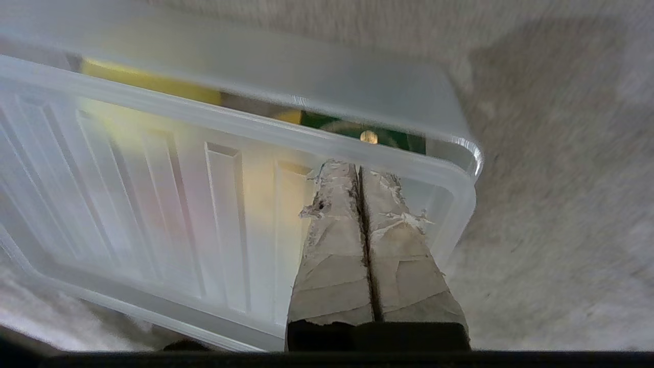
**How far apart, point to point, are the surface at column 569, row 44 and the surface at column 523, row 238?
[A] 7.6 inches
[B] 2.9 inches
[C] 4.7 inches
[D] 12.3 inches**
[C]

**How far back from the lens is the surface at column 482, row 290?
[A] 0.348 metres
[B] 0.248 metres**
[B]

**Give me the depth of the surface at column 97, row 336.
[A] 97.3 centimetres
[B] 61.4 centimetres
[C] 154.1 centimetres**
[B]

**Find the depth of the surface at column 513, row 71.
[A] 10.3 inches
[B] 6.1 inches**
[B]

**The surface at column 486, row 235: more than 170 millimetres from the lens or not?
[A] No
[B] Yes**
[B]

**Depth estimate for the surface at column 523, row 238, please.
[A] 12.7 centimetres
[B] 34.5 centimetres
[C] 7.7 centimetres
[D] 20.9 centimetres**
[D]

